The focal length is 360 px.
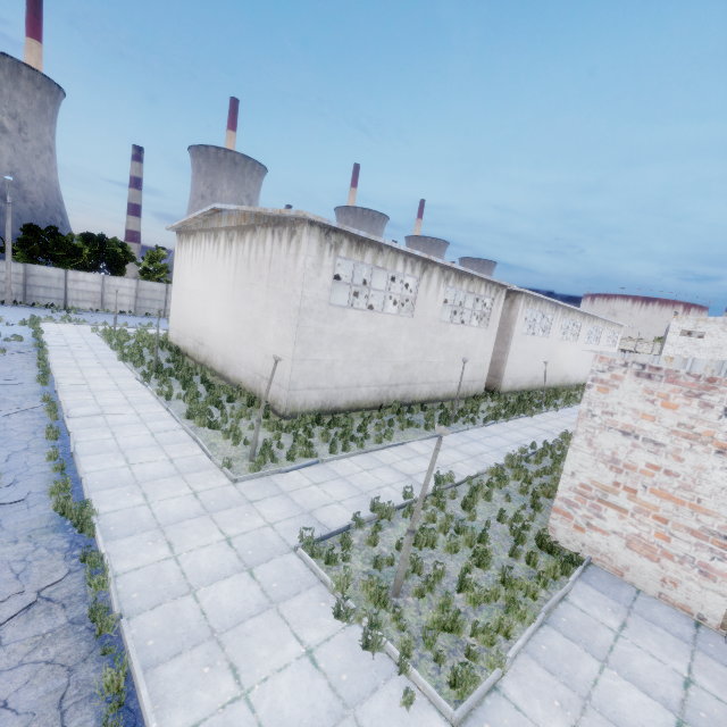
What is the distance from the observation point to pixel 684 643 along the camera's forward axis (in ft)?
22.5

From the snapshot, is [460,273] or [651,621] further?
[460,273]

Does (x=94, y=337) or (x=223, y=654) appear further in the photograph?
(x=94, y=337)

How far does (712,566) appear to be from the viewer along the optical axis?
7352mm

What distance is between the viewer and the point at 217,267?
20.0 m

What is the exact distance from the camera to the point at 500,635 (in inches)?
250

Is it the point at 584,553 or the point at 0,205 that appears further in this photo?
the point at 0,205

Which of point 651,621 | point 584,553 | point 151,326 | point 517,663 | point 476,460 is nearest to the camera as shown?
point 517,663

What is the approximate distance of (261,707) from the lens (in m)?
4.67

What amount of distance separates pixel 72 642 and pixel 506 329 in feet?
91.5

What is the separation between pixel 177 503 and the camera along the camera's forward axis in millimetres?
8477

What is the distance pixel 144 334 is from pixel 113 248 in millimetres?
18704

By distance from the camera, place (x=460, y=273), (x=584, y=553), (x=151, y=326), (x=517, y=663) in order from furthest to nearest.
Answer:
(x=151, y=326) > (x=460, y=273) > (x=584, y=553) > (x=517, y=663)

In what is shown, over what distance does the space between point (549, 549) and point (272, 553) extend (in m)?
6.61

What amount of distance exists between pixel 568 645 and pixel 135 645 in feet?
23.0

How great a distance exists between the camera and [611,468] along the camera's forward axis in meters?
8.61

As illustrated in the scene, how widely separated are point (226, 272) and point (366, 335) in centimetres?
843

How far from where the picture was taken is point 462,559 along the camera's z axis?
8.20m

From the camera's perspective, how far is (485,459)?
14453mm

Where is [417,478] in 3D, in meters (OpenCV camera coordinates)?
(1.73, 3.70, 11.66)

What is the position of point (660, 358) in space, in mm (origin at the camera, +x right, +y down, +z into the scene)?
(6352, -109, 7773)

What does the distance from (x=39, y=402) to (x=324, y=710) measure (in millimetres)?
13653

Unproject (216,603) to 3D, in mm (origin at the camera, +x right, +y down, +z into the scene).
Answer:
(-2446, 3994, 6043)
